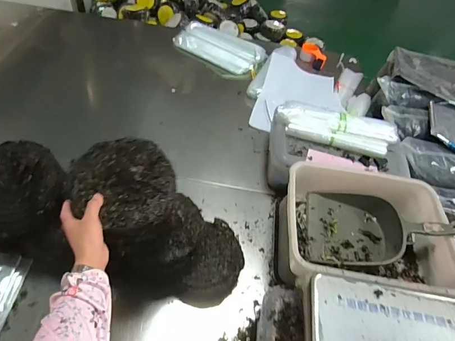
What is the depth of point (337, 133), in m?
1.012
